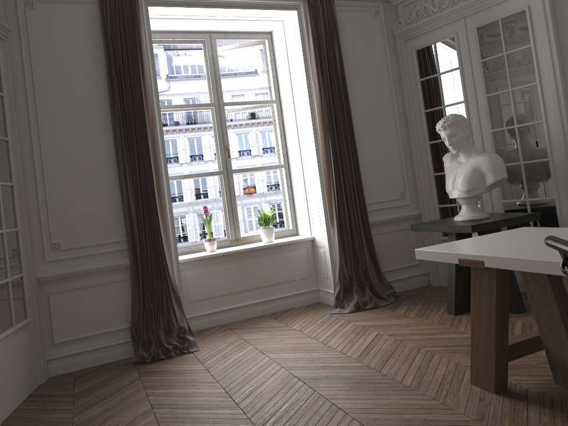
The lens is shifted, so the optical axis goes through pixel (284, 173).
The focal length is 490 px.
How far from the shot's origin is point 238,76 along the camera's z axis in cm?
836

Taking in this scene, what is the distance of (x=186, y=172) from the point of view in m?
7.98

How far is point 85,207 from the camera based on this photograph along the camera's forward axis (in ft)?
13.3

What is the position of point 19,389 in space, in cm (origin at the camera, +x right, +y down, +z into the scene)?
(-179, 147, 332)

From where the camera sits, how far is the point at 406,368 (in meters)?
3.06

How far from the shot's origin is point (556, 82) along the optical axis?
410 cm

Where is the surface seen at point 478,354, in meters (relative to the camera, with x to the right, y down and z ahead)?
(1.04, 0.97, 2.63)

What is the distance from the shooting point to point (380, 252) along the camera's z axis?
510 centimetres

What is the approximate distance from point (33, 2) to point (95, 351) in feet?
9.52

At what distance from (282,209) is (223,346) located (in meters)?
4.44

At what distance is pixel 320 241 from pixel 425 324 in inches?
56.5

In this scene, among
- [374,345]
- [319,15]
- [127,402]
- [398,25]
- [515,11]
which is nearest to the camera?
[127,402]

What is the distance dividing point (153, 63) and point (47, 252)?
1823mm

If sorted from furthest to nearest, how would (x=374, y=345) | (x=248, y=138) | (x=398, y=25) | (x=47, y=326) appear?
1. (x=248, y=138)
2. (x=398, y=25)
3. (x=47, y=326)
4. (x=374, y=345)

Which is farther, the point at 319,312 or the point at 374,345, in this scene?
the point at 319,312

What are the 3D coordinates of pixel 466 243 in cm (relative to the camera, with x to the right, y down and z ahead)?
(106, 41, 286)

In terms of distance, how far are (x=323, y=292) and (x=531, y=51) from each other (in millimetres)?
2993

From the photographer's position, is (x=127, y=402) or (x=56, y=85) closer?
(x=127, y=402)

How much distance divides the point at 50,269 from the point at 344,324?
2.46 meters

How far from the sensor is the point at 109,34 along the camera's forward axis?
4152mm

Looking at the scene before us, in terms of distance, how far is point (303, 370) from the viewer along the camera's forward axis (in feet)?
10.6

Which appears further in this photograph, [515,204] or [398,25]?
[398,25]

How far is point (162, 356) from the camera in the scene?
3.88m
